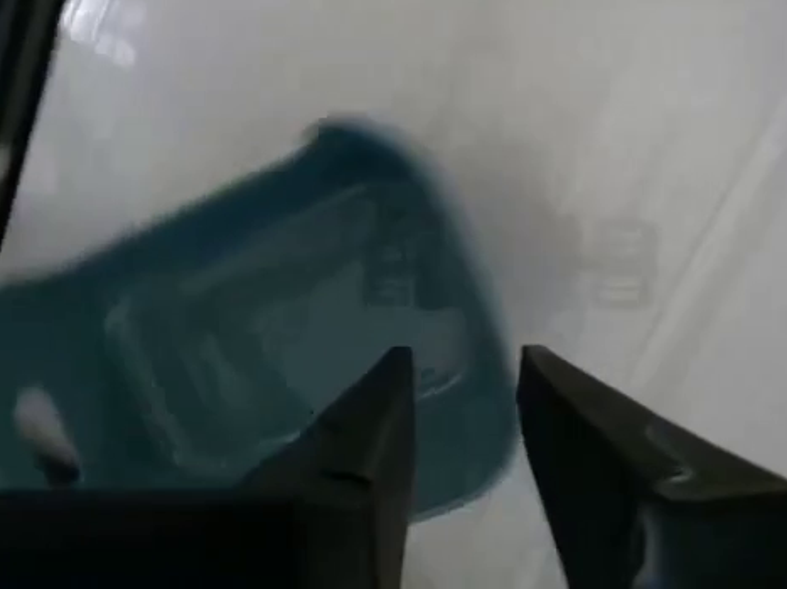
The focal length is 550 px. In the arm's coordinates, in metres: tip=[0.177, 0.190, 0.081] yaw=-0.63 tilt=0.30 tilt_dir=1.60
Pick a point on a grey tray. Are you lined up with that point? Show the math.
Grey tray: at (219, 354)
Where the gripper would land: (496, 306)
Gap right in the image ≈ -0.105 m
Gap up in the image ≈ -0.021 m
Image right, in the arm's axes = (cos(yaw), sin(yaw)) = (cos(-0.63), sin(-0.63)) = (0.808, -0.589)
Image up, in the arm's axes = (-sin(yaw), cos(yaw)) = (0.589, 0.808)
Move = gap right × image right + gap up × image up = -0.105 × (0.808, -0.589) + (-0.021) × (0.589, 0.808) = (-0.097, 0.045) m
New position = tip + move = (0.177, 0.190) + (-0.097, 0.045) = (0.080, 0.235) m
Length of the move = √((-0.097)² + 0.045²) = 0.107 m
Lined up (within 0.02 m)? 0.107 ≥ 0.02, so no
